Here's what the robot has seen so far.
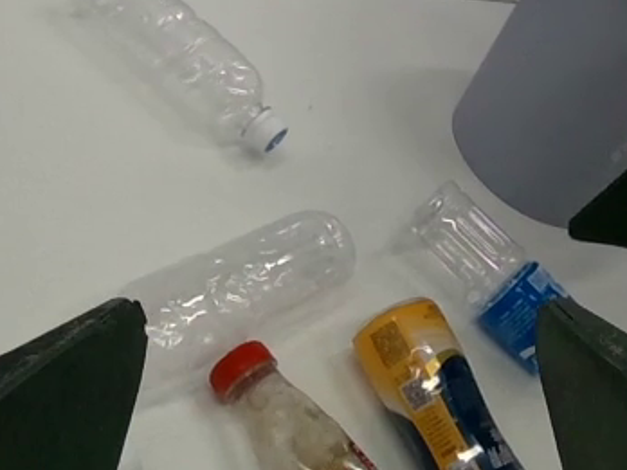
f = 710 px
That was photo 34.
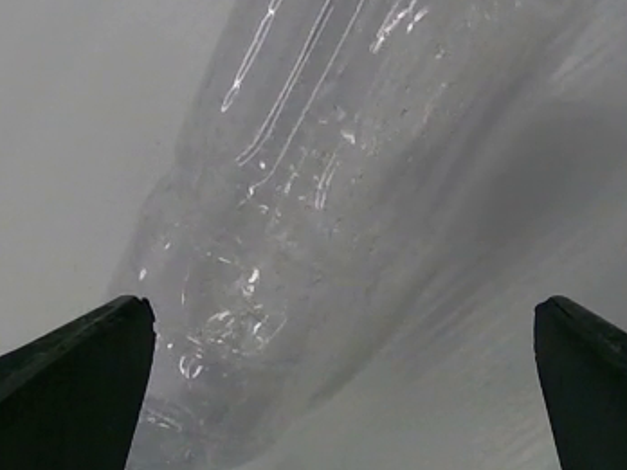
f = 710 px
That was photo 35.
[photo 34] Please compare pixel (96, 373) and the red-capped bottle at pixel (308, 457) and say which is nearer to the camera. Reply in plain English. Going with pixel (96, 373).
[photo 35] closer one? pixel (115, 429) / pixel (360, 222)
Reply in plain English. Pixel (115, 429) is nearer the lens.
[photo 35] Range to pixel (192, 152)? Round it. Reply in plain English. About 0.23 m from the camera.
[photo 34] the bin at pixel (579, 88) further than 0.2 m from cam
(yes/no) Yes.
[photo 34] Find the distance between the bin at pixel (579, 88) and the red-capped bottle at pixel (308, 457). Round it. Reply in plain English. Around 0.38 m, point to point.
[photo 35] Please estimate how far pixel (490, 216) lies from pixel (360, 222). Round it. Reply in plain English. Straight line: 0.04 m.
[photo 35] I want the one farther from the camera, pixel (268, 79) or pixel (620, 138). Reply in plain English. I think pixel (268, 79).
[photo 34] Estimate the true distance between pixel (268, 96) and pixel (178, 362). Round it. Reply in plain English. Close to 0.29 m.
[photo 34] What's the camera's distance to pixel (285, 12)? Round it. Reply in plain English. 0.73 m or so.
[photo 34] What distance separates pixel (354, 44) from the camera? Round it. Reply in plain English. 0.74 m, roughly.
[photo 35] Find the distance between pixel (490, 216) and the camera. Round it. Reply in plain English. 0.19 m.
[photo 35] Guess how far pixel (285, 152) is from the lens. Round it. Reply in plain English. 0.21 m, roughly.
